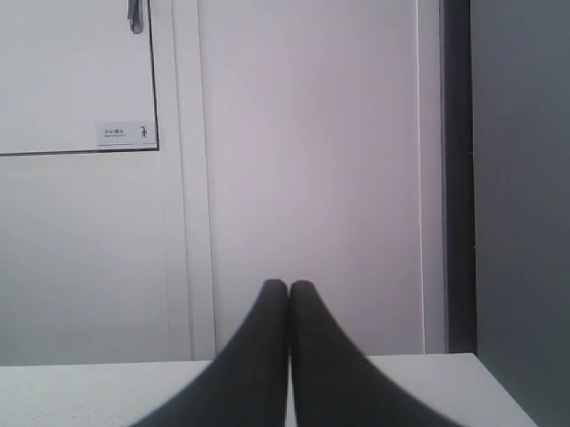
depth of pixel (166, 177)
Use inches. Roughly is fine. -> 42 inches
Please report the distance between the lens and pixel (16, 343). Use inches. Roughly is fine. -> 45 inches
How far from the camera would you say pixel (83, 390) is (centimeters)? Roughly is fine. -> 67 centimeters
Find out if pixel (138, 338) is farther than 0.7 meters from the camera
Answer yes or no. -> Yes
